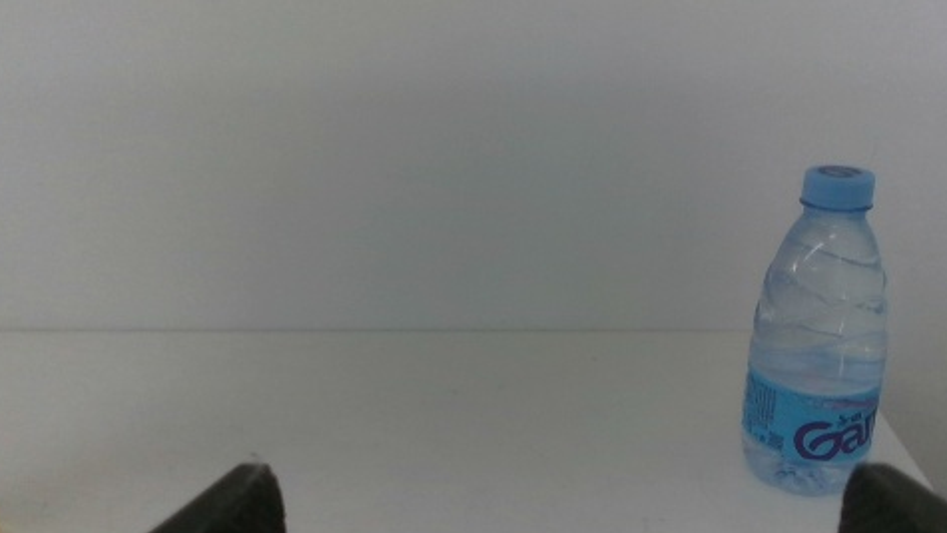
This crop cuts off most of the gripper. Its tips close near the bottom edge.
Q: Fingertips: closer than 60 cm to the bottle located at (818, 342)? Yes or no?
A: Yes
